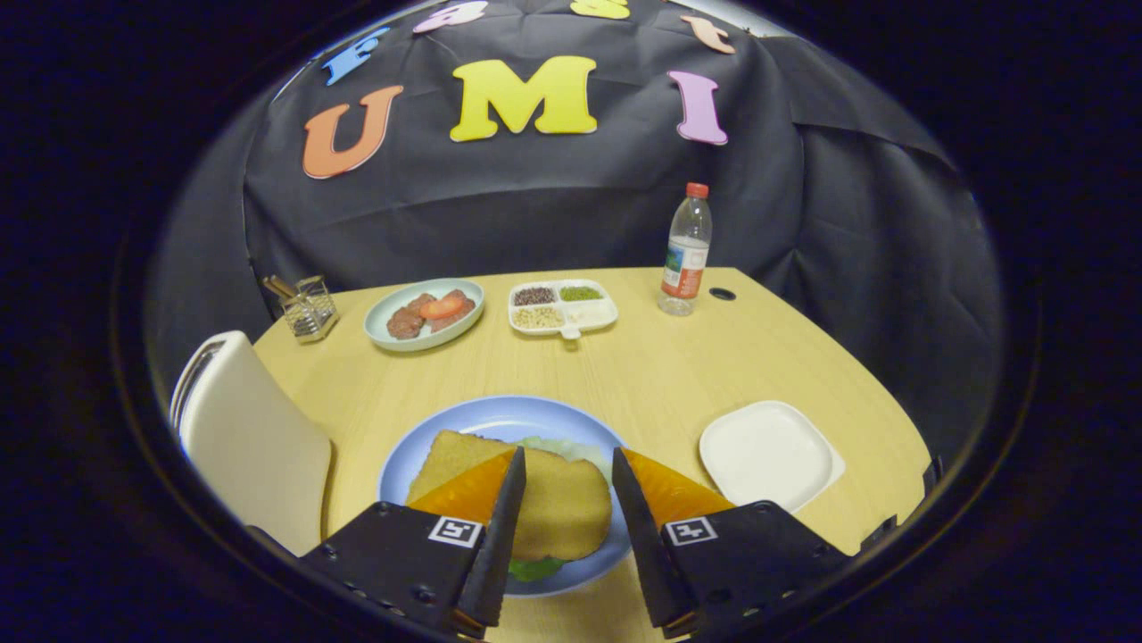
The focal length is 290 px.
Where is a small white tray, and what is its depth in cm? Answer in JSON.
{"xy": [592, 313], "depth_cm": 43.1}
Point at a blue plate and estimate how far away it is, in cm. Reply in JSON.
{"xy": [509, 418], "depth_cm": 25.1}
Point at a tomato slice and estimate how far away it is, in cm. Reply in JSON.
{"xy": [438, 309], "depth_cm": 41.4}
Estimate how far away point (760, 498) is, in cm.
16.4
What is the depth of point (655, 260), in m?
0.778
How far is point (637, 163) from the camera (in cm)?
61.1
